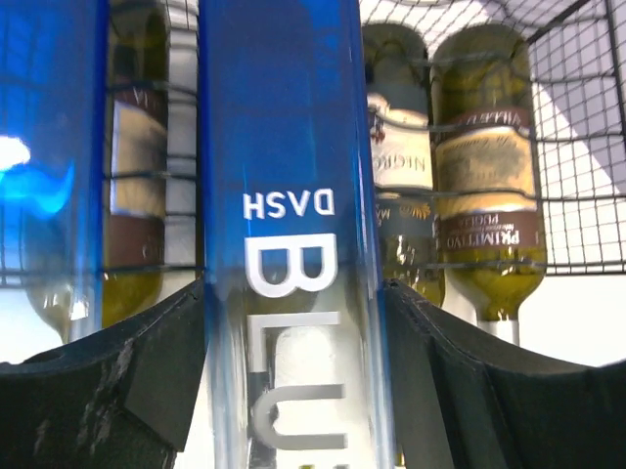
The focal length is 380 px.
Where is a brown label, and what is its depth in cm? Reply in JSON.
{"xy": [490, 229], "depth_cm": 26.5}
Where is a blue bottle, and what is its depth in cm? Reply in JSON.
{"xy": [298, 363], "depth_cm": 11.5}
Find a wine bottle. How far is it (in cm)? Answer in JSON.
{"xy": [396, 70], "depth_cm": 24.8}
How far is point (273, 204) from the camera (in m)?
0.122
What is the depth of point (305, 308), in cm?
11.8
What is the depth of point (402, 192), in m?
0.235
